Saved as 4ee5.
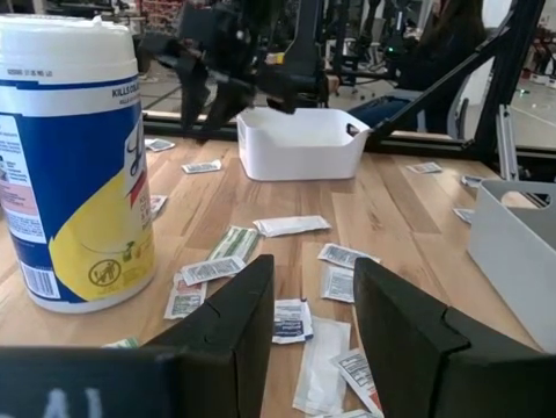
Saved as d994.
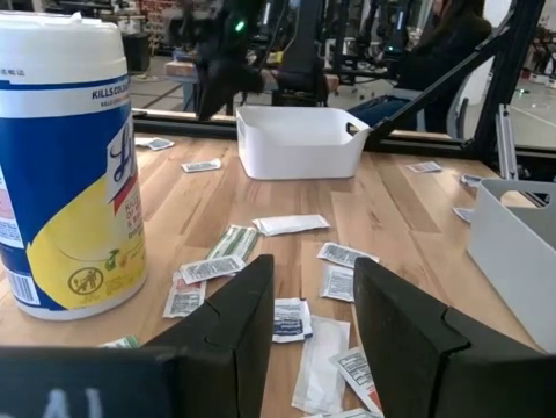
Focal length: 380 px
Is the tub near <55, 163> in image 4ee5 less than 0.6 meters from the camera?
Yes

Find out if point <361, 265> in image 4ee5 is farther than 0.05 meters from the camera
Yes

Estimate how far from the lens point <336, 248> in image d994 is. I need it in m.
Looks like 0.417 meters.

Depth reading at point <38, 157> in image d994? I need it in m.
It's about 0.246 meters away.

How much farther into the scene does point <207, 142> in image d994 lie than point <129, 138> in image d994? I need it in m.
The gap is 0.455 meters.

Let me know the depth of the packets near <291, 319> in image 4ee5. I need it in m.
Estimated at 0.315 meters.

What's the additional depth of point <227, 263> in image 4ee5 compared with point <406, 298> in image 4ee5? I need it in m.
by 0.301 meters

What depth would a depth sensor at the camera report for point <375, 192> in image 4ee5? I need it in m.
0.570 meters.

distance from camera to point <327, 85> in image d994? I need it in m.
0.699 meters.

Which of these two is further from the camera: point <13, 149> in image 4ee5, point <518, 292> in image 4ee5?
Point <518, 292> in image 4ee5 is the more distant one.

